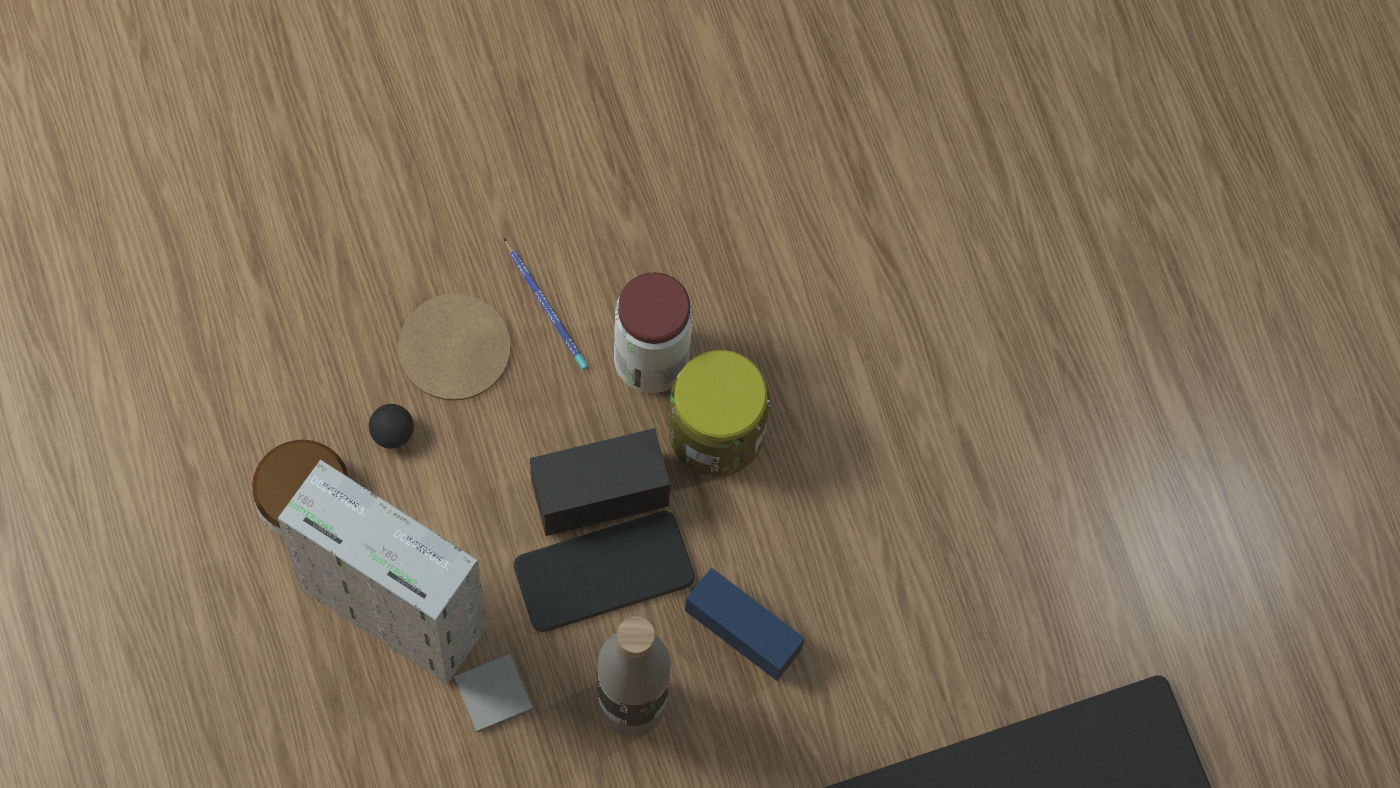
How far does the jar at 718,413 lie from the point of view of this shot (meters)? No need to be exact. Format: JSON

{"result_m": 2.8}

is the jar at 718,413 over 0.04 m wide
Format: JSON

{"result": true}

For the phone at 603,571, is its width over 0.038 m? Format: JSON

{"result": true}

